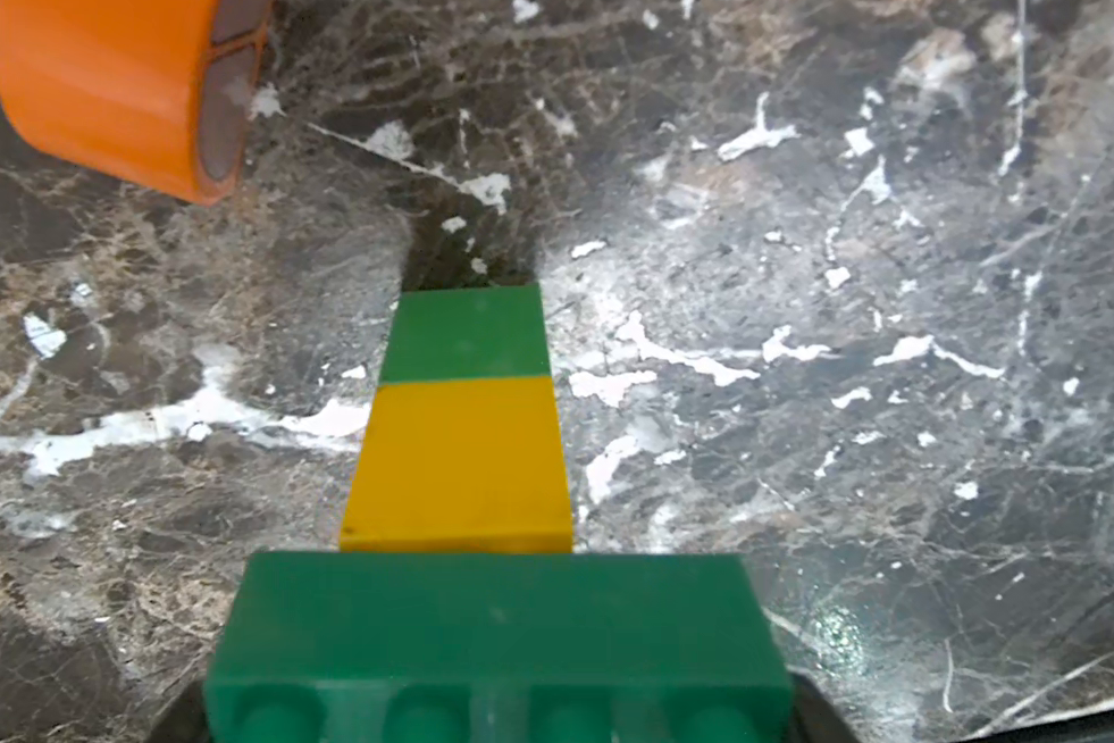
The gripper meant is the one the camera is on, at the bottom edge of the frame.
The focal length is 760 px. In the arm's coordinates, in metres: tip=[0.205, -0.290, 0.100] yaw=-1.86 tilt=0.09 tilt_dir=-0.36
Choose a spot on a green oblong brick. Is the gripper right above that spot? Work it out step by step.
Green oblong brick: pixel (463, 334)
Spot straight below the gripper: (489, 723)
Error right in the picture ≈ -0.004 m
Error up in the picture ≈ 0.020 m
Picture right, in the arm's axes = (cos(yaw), sin(yaw)) = (cos(-1.86), sin(-1.86)) = (-0.285, -0.958)
Picture up, in the arm's axes = (-sin(yaw), cos(yaw)) = (0.958, -0.285)
Move = error right × picture right + error up × picture up = -0.004 × (-0.285, -0.958) + 0.020 × (0.958, -0.285) = (0.020, -0.002) m
New position = tip + move = (0.205, -0.290) + (0.020, -0.002) = (0.225, -0.292) m
Length of the move = √(0.020² + (-0.002)²) = 0.02010 m
Lined up (within 0.02 m)? 0.02010 ≥ 0.02, so no
